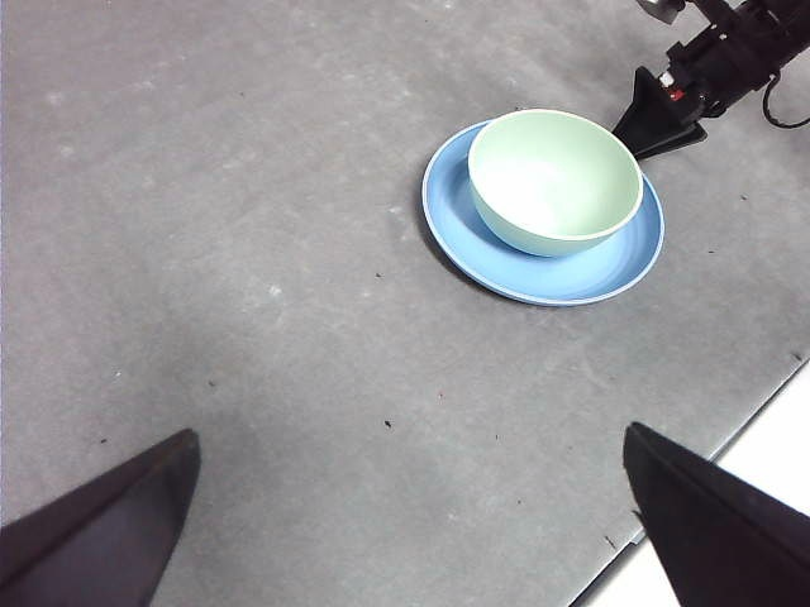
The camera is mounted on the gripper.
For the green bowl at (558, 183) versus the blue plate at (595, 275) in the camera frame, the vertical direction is up.
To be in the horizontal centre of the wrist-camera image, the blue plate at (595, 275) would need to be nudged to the left.
